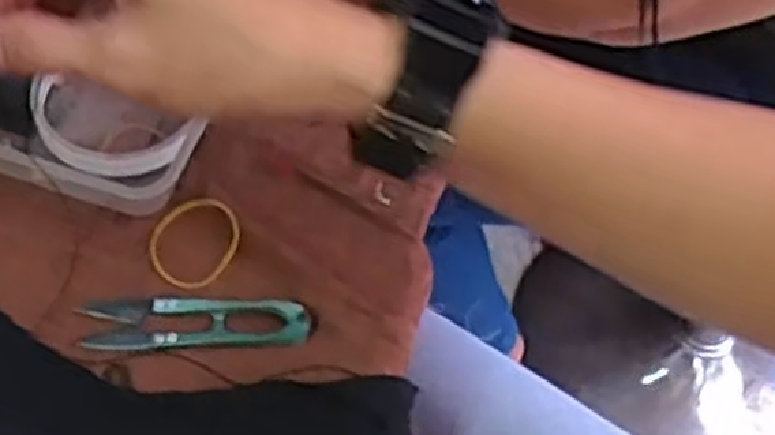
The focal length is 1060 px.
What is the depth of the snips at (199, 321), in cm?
47.0
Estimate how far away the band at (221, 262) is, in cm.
48.5
